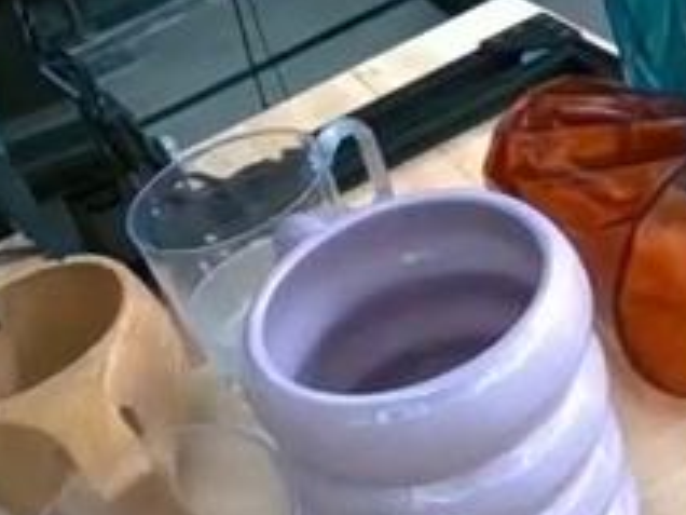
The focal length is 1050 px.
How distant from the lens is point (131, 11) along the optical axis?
136.88 inches

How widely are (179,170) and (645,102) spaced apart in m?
0.170

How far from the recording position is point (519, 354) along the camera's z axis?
225 millimetres

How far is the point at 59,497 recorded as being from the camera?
31.9 centimetres

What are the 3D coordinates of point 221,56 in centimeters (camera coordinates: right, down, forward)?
(-36.6, -59.4, 325.2)

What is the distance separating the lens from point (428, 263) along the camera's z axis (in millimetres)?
282

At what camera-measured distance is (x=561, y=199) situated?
0.339m

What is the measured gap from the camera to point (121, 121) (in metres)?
0.748

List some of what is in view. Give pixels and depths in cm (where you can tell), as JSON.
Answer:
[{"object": "red cup", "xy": [677, 225], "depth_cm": 30.8}, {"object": "tan mug", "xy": [27, 387]}, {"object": "lavender mug", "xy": [435, 370]}]

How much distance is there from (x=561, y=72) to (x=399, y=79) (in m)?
0.143

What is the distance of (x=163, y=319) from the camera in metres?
0.378

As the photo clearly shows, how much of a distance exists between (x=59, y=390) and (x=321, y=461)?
0.134m

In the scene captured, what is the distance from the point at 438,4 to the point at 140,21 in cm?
102.9

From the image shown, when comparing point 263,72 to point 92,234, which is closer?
point 92,234

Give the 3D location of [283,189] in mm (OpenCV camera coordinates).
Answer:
(-23, -25, 404)

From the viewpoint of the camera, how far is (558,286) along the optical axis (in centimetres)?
23.5

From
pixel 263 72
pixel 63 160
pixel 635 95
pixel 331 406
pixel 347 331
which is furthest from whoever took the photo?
pixel 263 72

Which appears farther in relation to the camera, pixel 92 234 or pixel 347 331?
pixel 92 234
